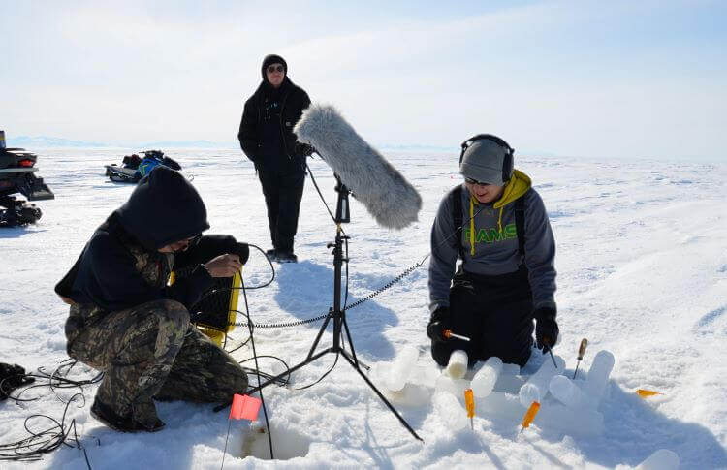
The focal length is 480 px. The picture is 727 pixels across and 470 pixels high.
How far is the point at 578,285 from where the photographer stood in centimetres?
502

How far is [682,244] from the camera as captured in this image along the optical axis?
22.4 ft

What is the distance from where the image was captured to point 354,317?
13.8 ft

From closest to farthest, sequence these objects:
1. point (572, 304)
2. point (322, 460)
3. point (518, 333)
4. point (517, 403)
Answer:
point (322, 460) < point (517, 403) < point (518, 333) < point (572, 304)

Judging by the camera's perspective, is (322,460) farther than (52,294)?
No

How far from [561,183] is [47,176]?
20585 millimetres

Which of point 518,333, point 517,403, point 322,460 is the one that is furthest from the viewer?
point 518,333

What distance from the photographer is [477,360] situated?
327 centimetres

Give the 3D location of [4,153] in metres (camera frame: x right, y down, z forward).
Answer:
(-5.84, -1.32, 7.87)

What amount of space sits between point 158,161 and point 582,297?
7391mm

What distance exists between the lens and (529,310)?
10.7 ft

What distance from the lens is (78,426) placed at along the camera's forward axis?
7.98 ft

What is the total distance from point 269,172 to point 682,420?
464 cm

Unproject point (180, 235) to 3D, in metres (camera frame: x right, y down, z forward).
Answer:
(-0.87, 0.00, 2.30)

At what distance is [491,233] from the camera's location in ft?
10.7

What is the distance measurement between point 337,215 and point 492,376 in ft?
4.14

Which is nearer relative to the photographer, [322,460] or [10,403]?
[322,460]

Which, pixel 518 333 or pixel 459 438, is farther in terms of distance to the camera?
pixel 518 333

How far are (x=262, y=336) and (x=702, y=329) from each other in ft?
11.2

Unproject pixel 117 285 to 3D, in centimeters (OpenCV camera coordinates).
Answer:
(-114, 23, 224)

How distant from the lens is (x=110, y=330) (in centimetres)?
234

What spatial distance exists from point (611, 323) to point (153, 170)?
11.8 ft

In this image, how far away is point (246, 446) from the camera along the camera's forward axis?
2420 mm
